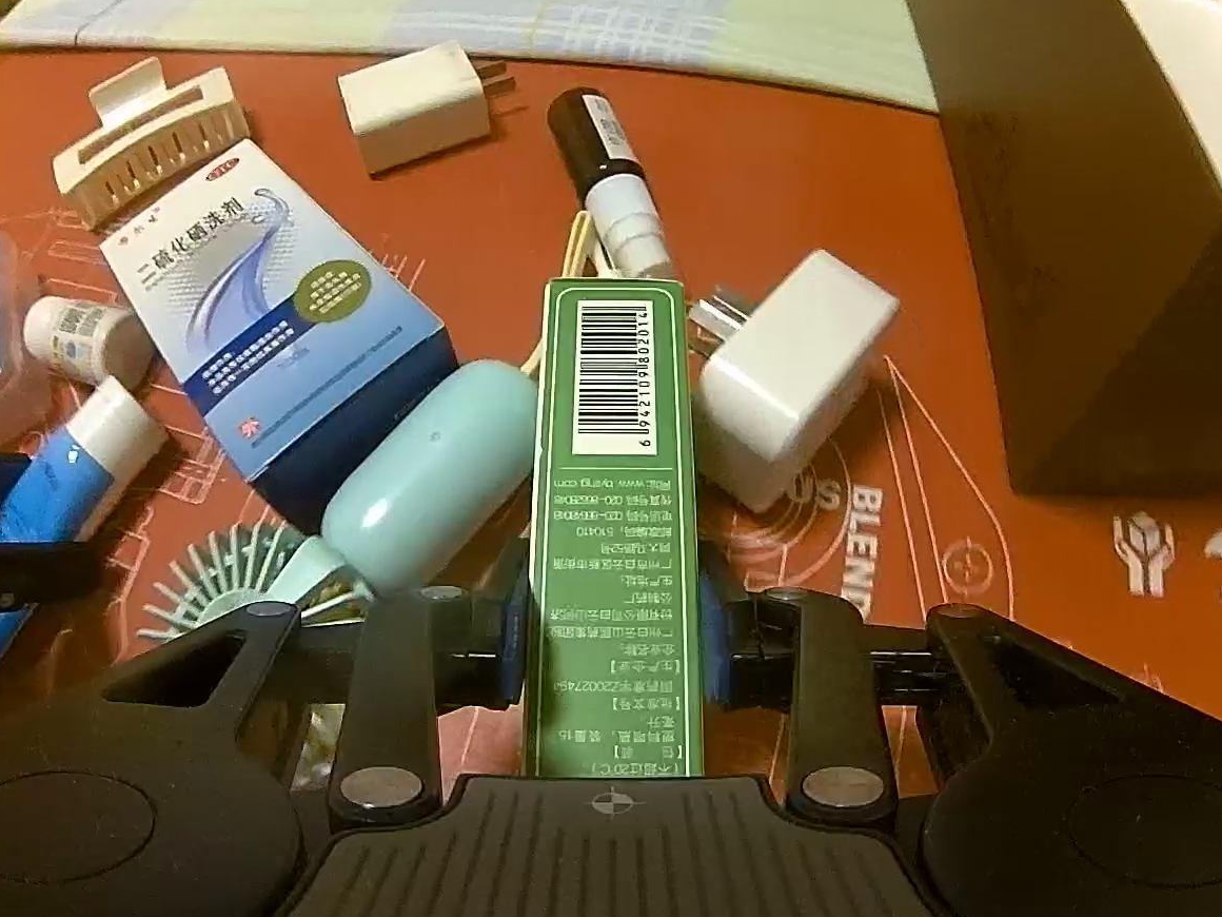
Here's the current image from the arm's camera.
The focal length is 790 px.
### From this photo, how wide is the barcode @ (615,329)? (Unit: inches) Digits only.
0.5

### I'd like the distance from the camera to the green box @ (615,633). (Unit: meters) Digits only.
0.115

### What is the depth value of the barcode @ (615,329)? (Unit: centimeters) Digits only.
14.4

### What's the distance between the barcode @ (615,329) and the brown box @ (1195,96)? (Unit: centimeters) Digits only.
35.8

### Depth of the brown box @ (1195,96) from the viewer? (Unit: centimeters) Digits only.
30.0

